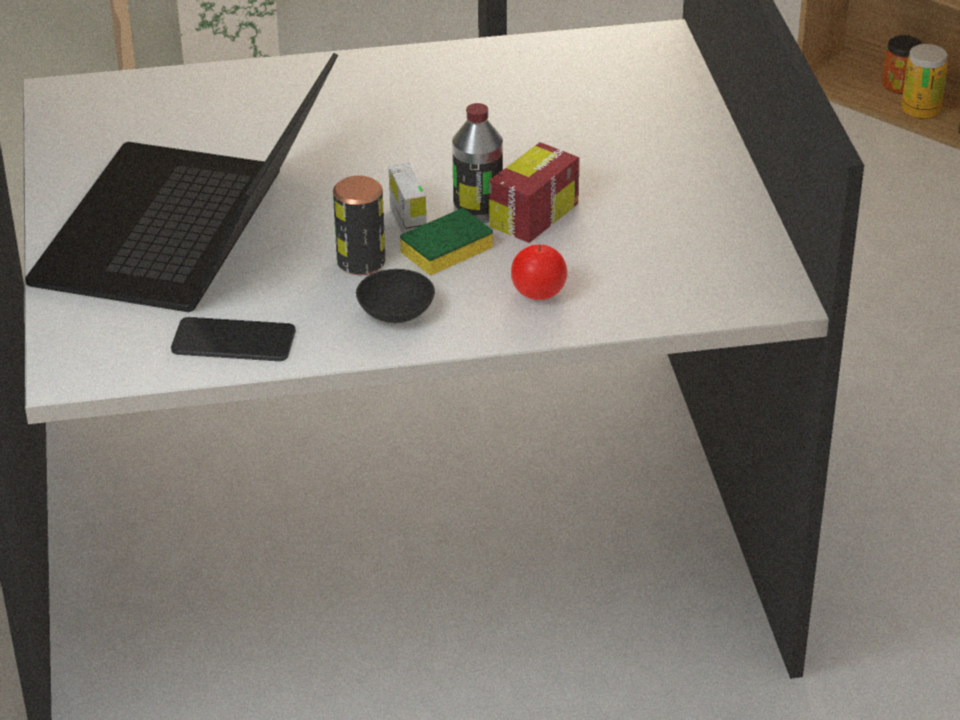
Give me the direct distance from the surface at (19, 203) to the sponge at pixel (446, 241). I need it in m.

Approximately 1.57 m.

is the surface at (19, 203) closer than 2 m to the camera

No.

Check whether the distance from the camera to the box at pixel (534, 192) exceeds 2 m.

Yes.

The surface at (348, 182) is less than 1.2 m from camera, true?

No.

